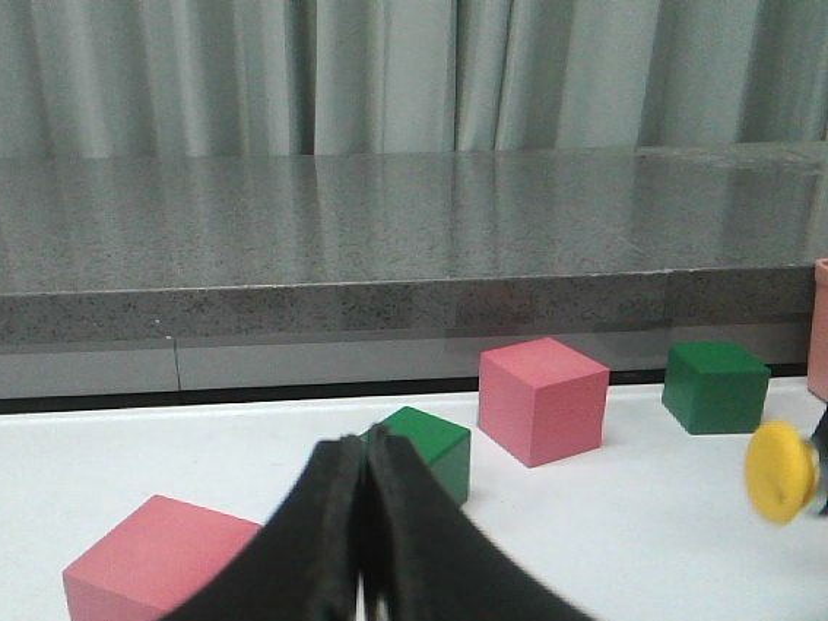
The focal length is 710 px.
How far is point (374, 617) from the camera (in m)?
0.10
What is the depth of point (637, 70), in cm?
112.2
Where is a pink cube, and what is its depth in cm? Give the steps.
Position in the image: (543, 390)
Edges: (479, 401), (605, 401)
Apparent size = 605 - 479 = 126 px
Physical size ≈ 8.3 cm
Depth = focal length × physical size / apparent size = 710 × 8.3 / 126 = 46.8 cm
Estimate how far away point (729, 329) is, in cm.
55.8
